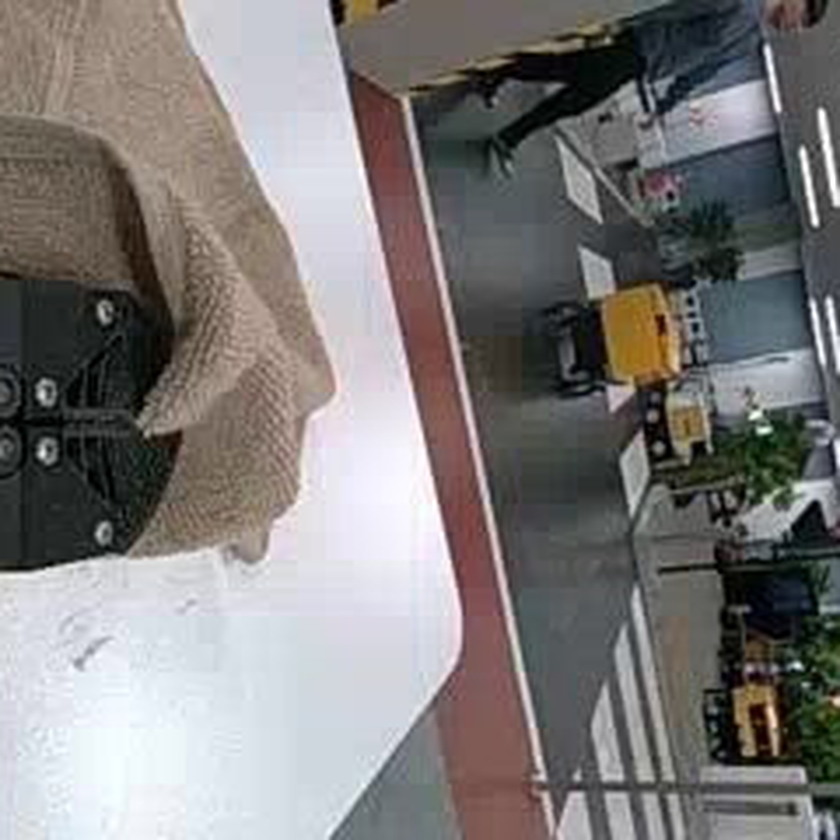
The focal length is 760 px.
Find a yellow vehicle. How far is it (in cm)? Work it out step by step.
Location: (617, 334)
Endpoints: (607, 300), (623, 383)
Span in pixels = √((623 − 607)² + (383 − 300)²) = 85 px
Actual span ≈ 51.8 cm
Distance = focal length × actual span / span in pixels = 760 × 51.8 / 85 = 463.2 cm
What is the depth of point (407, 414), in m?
0.522
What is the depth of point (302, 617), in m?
0.372
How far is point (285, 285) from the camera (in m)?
0.371
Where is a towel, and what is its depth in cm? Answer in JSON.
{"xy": [61, 103], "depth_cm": 28.1}
